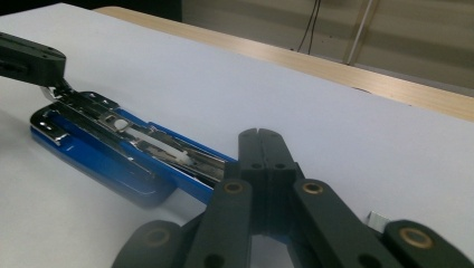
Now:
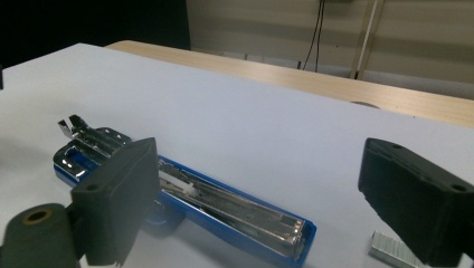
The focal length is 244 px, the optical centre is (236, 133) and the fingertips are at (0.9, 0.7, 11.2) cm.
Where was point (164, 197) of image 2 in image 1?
[155, 163]
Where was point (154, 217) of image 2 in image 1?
[143, 186]
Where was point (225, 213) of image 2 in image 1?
[220, 182]
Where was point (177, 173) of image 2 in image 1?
[170, 141]
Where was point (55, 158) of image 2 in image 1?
[32, 119]
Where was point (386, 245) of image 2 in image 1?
[381, 225]
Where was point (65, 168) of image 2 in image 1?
[43, 130]
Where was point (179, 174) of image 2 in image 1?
[172, 142]
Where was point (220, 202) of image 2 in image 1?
[216, 171]
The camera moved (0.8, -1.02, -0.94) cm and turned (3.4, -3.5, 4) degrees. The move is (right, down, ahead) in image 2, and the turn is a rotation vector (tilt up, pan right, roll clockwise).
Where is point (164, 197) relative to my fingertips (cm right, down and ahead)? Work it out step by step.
Match in image 1: (155, 163)
Lens distortion: small
With the camera's turn undone = (155, 163) rotated by (-3.4, 3.5, -4) degrees = (173, 182)
Disparity in y = 182 - 197 = -15 px
Pixels from centre = 182 - 133 = 49 px
Depth = (focal length · move down - pixels from centre · move ahead) / disparity = (244 · (-1.02) - 49 · (-0.94)) / (-15) = (-248.88 - (-46.06)) / (-15) = -202.82 / (-15) = 13.5 cm
Right of the camera = (x - centre x) · depth / focal length = (164 - 236) · 13.5 / 244 = -4.0 cm
Down from the camera = (y - centre y) · depth / focal length = (197 - 133) · 13.5 / 244 = 3.5 cm
Offset = (right, down, depth) - fingertips = (-4.0, 3.5, 13.5) - (0.9, 0.7, 11.2) = (-4.9, 2.8, 2.3) cm
Between the fingers? no
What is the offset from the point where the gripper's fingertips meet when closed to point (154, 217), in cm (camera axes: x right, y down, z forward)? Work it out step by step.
Match in image 1: (143, 186)
Lens distortion: small
With the camera's turn undone = (143, 186) rotated by (-3.4, 3.5, -4) degrees = (163, 206)
Disparity in y = 206 - 217 = -11 px
Pixels from centre = 206 - 133 = 73 px
Depth = (focal length · move down - pixels from centre · move ahead) / disparity = (244 · (-1.02) - 73 · (-0.94)) / (-11) = (-248.88 - (-68.62)) / (-11) = -180.26 / (-11) = 16.4 cm
Right of the camera = (x - centre x) · depth / focal length = (154 - 236) · 16.4 / 244 = -5.5 cm
Down from the camera = (y - centre y) · depth / focal length = (217 - 133) · 16.4 / 244 = 5.6 cm
Offset = (right, down, depth) - fingertips = (-5.5, 5.6, 16.4) - (0.9, 0.7, 11.2) = (-6.4, 4.9, 5.2) cm
Between the fingers? no
